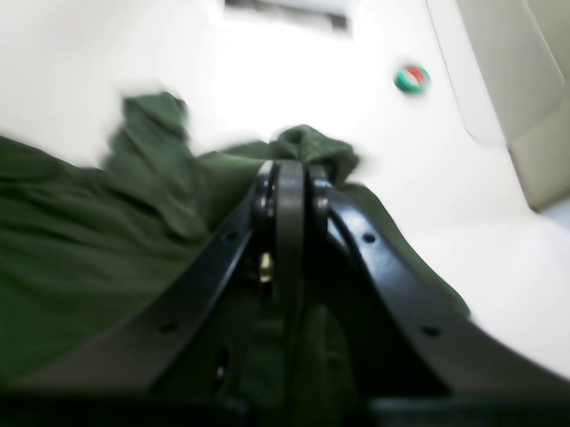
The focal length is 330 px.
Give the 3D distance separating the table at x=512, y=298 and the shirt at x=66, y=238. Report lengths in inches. 18.7 inches or so.
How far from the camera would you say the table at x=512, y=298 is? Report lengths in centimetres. 36.7 centimetres.
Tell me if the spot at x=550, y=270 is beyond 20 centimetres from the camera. yes
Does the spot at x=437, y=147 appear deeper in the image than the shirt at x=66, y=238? yes
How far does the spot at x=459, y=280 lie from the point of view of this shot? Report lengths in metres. Roughly 0.365 metres from the viewpoint.
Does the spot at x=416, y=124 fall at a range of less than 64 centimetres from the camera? yes
